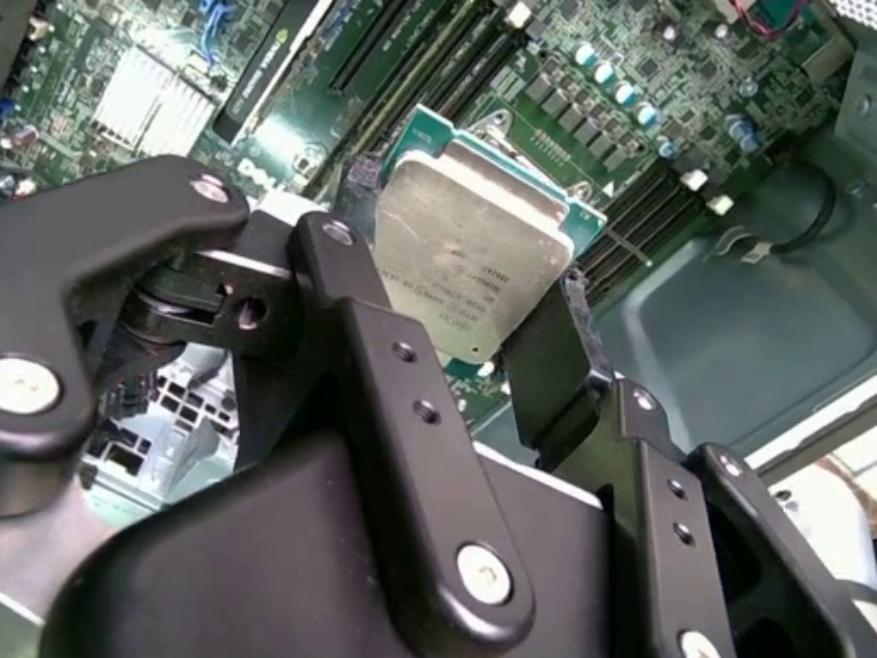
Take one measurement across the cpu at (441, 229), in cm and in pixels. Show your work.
True span ≈ 4.3 cm
Edge pixels: (381, 189), (542, 297)
Apparent span = sqrt((542 - 381)^2 + (297 - 189)^2) = 194 px
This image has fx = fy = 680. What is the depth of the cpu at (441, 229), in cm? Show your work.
Depth = focal length * true span / apparent span = 680 * 4.3 / 194 = 15.1 cm
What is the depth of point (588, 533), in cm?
9.3
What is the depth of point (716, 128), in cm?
31.5
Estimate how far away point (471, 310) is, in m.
0.154
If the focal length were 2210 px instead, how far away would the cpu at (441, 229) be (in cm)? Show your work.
Depth = focal length * true span / apparent span = 2210 * 4.3 / 194 = 49.0 cm
